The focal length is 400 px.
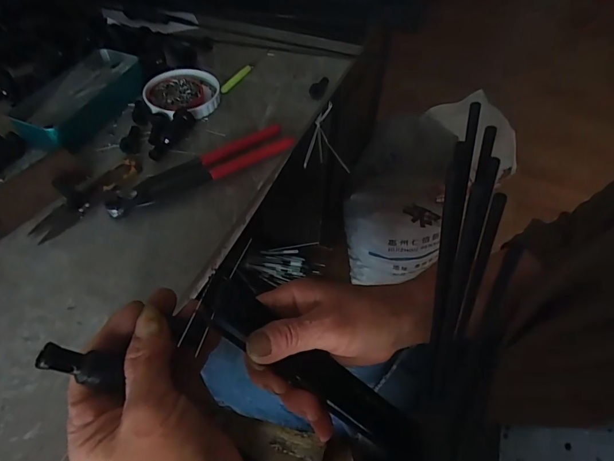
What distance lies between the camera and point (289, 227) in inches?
47.73

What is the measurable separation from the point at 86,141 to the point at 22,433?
11.62 inches

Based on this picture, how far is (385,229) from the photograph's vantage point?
103.1 cm

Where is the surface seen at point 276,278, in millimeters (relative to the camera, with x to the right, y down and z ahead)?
(-93, 148, 1228)

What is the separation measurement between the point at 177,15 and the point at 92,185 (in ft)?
1.288

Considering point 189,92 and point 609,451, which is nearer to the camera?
point 609,451

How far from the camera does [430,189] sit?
0.846m

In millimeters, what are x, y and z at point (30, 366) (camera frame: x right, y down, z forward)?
(-205, 101, 294)

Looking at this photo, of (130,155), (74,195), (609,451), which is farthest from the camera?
(130,155)

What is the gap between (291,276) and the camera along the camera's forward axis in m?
1.220

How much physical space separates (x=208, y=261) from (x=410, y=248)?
2.702 ft

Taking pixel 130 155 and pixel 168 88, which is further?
pixel 168 88

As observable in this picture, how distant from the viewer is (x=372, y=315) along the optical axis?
0.261 m

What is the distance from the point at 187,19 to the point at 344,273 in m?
0.845

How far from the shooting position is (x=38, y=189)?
386 millimetres

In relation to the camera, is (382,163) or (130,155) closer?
(130,155)

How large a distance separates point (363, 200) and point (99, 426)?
859mm

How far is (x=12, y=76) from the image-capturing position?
0.515m

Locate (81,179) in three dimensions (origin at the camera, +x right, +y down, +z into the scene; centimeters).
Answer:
(-23.1, -5.3, 40.7)

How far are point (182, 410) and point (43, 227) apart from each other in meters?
0.266

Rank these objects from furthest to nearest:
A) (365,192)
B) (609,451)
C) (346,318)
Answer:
(365,192)
(346,318)
(609,451)

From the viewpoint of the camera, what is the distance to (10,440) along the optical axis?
0.265 meters

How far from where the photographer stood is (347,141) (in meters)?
1.203
